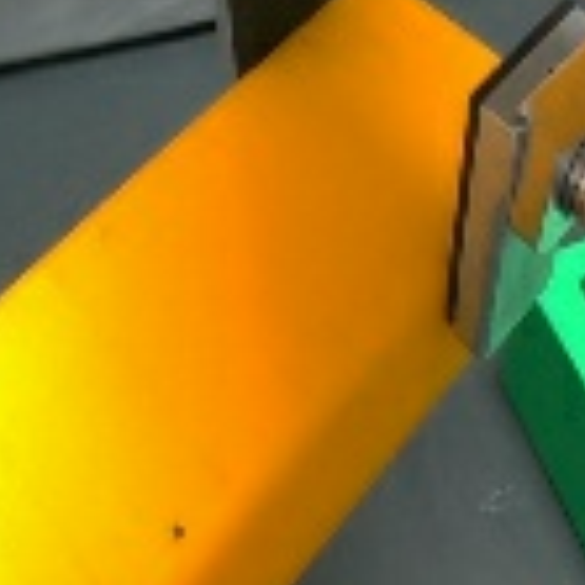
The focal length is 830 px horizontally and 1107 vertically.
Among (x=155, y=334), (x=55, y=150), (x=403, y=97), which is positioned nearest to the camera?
(x=155, y=334)

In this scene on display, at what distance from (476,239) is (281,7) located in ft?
0.227

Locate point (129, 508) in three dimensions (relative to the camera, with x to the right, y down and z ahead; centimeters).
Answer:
(-2.5, 2.5, 12.7)

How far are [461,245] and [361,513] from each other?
7.26 inches

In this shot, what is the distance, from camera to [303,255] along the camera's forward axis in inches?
5.82

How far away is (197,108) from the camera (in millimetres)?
443

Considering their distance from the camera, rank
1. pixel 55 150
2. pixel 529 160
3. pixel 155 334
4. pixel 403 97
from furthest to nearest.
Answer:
pixel 55 150
pixel 403 97
pixel 155 334
pixel 529 160

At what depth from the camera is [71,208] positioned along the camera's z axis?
0.405m

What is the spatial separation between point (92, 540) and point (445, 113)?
90 mm

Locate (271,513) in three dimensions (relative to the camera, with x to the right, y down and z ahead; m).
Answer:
(-0.003, 0.027, 0.133)

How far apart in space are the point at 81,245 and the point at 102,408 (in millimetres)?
26

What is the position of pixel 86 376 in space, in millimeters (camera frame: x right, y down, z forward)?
(-34, 11, 137)

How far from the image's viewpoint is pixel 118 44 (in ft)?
1.556

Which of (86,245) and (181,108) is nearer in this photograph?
(86,245)

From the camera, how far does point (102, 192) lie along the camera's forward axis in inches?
16.14

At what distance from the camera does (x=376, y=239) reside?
149 mm

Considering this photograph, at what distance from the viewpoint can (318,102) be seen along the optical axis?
16.5cm

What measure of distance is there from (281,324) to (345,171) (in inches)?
1.14

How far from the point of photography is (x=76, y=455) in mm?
131

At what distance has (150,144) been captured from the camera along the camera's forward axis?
42.9 cm

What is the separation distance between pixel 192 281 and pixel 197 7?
1.143 ft

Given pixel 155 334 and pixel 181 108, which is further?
pixel 181 108

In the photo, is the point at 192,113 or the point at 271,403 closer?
the point at 271,403
